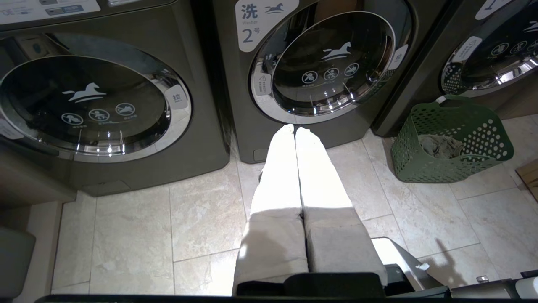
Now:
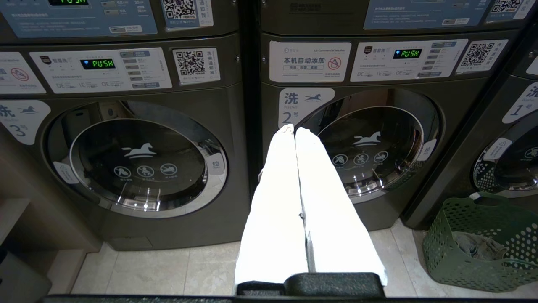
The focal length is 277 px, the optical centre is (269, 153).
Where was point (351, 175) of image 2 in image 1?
[321, 92]
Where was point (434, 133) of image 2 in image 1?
[406, 37]
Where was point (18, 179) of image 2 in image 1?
out of view
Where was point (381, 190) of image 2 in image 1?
[352, 104]
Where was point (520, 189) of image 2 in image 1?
[482, 87]
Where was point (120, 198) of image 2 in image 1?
[78, 145]
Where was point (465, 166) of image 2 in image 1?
[434, 70]
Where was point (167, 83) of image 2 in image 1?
[92, 5]
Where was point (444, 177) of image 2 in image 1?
[413, 84]
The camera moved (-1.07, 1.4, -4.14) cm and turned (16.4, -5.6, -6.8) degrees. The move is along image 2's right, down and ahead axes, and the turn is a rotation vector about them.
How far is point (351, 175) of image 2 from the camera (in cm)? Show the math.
Match in image 1: (321, 92)
Lens distortion: small
Without the rotation = (321, 92) rotated by (-16.4, 5.6, 6.8) degrees = (351, 180)
Parallax in y = 180 - 175 = 5 px, too small to triangulate
Depth ~ 104.5 cm
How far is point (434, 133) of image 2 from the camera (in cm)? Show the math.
Match in image 1: (406, 37)
Lens distortion: small
Without the rotation = (406, 37) rotated by (-16.4, 5.6, 6.8) degrees = (439, 136)
Parallax in x = 439 - 434 = 5 px, too small to triangulate
Depth ~ 92.6 cm
